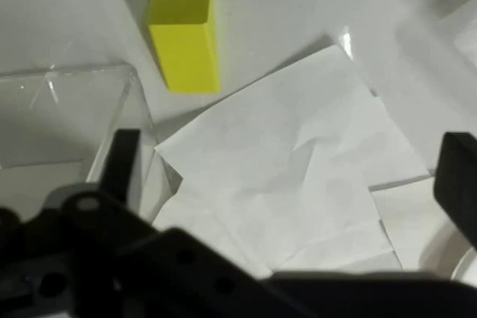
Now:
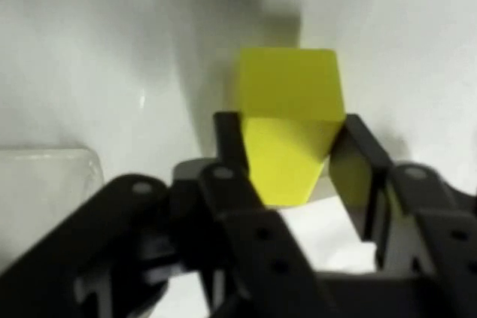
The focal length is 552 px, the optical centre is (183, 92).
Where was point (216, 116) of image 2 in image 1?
moved
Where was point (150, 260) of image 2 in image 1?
on the gripper
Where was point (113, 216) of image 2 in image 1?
on the gripper
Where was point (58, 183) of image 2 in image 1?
[112, 90]
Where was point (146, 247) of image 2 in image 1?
on the gripper
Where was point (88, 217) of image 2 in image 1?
on the gripper
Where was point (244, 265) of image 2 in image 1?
on the gripper
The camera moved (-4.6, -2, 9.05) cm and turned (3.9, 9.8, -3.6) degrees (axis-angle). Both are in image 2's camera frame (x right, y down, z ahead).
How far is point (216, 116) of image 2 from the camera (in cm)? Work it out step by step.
In image 1: it moved, so can't triangulate
Depth ≈ 16.0 cm
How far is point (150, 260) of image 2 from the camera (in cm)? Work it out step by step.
In image 1: it moves with the camera, so can't triangulate
Depth ≈ 11.9 cm
